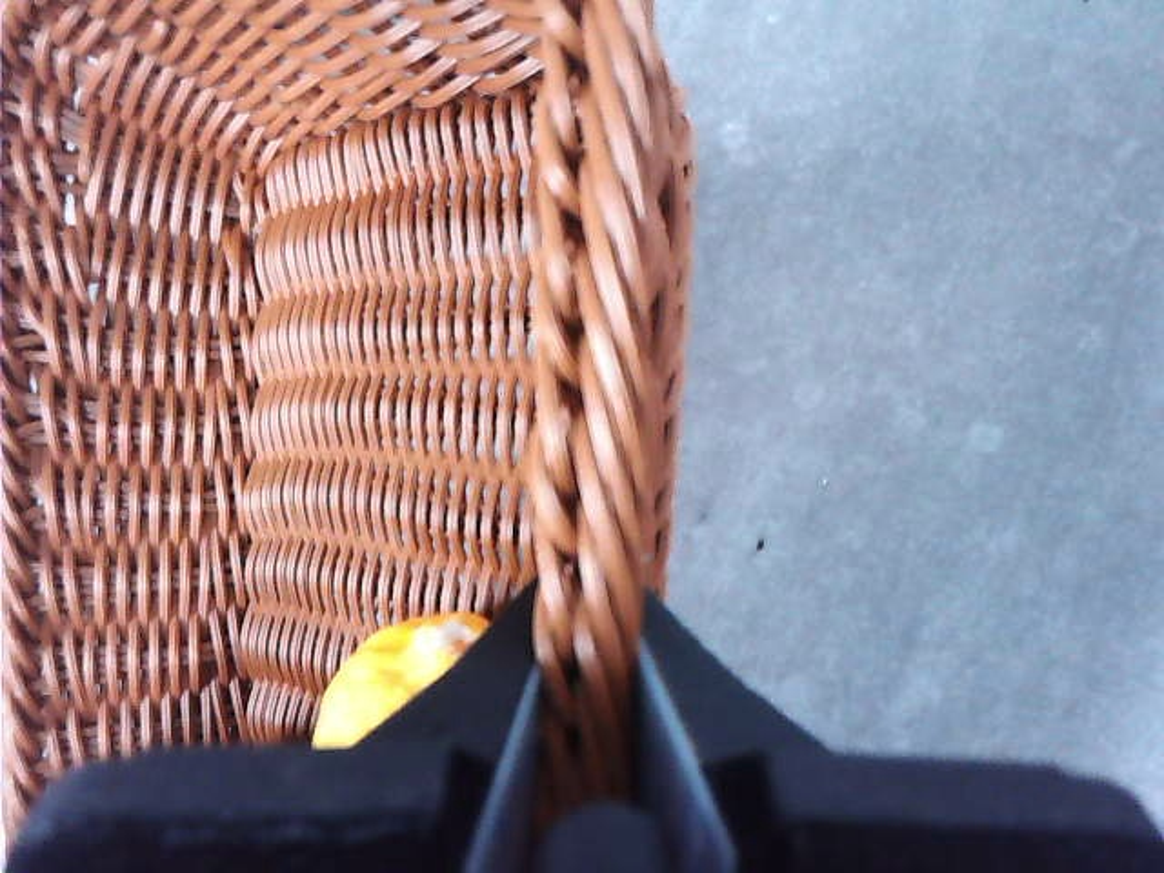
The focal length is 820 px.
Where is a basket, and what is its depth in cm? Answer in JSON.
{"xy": [346, 259], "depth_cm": 22.4}
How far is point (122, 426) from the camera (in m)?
0.232
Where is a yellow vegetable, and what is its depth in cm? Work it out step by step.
Position in the image: (406, 655)
Edges: (315, 728), (458, 613)
Size in the image = sqrt((458 - 315)^2 + (728 - 613)^2) = 184 px
Physical size ≈ 3.8 cm
Distance = focal length * physical size / size in the image = 820 * 3.8 / 184 = 16.9 cm
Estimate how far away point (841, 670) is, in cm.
27.9
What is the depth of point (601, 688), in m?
0.102
